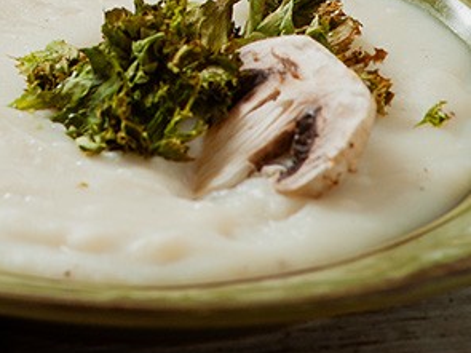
point-to-point distance the crispy green kale chip seen at column 182, row 61–the spot at column 305, row 211: 0.045 m
measured depth of the crispy green kale chip seen at column 182, row 61: 0.667 m
the spot at column 355, row 234 distance from lens: 0.639 m
camera-to-spot at column 292, row 163 distance: 0.650 m
d(the spot at column 355, row 234, the spot at column 316, row 136): 0.023 m
depth reading for the spot at column 316, row 136: 0.651 m
the spot at column 305, row 211 z-depth: 0.643 m
